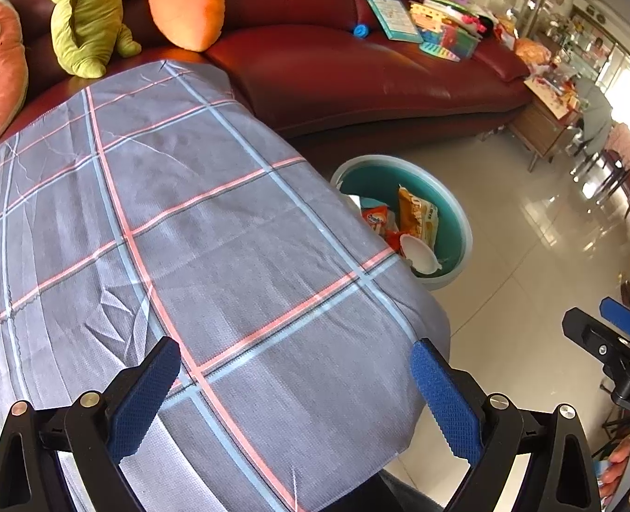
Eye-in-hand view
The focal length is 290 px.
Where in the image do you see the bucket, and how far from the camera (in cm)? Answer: (454,221), 42.8 centimetres
